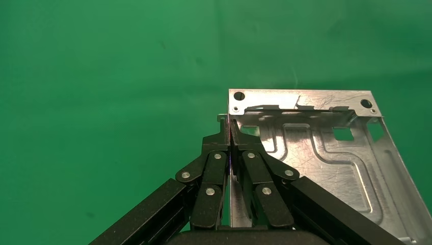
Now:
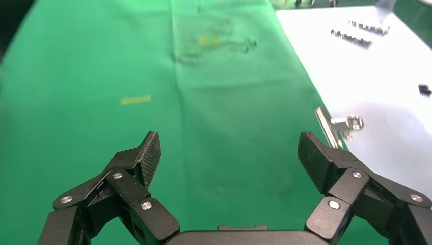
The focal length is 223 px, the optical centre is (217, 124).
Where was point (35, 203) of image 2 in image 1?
[29, 40]
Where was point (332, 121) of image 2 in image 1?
out of view
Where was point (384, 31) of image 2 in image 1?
out of view
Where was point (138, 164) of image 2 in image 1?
on the gripper
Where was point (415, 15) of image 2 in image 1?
out of view
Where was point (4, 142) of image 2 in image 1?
out of view
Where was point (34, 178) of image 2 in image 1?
[20, 13]
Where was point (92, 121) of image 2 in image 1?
out of view
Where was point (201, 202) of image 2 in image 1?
[211, 41]
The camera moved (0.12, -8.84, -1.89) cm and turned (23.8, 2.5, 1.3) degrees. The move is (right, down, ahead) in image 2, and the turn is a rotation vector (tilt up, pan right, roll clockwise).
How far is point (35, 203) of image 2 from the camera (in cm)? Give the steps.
Match in image 1: (29, 40)
Lens distortion: small
Corrected for the turn = (29, 40) rotated by (-23.8, -2.5, -1.3) degrees = (23, 139)
Shift in y = 139 - 203 = -64 px
Pixels from centre = 139 - 124 = 15 px
Depth = (focal length * move down - pixels from centre * move ahead) / shift = (223 * (-8.84) - 15 * (-1.89)) / (-64) = (-1971.32 - (-28.35)) / (-64) = -1942.97 / (-64) = 30.4 cm
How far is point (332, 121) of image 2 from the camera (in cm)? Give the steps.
Match in image 1: out of view, so can't triangulate
Estimated depth ~ 37.0 cm
